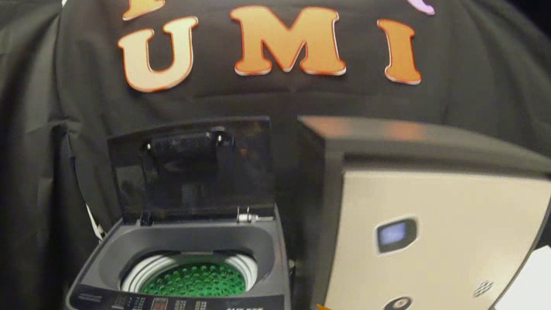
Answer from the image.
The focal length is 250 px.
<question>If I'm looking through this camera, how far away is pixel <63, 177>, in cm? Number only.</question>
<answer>73.3</answer>
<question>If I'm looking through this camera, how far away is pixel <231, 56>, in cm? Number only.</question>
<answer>79.7</answer>
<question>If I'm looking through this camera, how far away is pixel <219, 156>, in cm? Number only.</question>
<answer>51.1</answer>
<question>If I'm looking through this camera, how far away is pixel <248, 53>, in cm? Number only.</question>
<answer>79.5</answer>
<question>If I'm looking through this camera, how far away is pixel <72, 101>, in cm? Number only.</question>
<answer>75.1</answer>
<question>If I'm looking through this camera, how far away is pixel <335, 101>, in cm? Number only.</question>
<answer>83.6</answer>
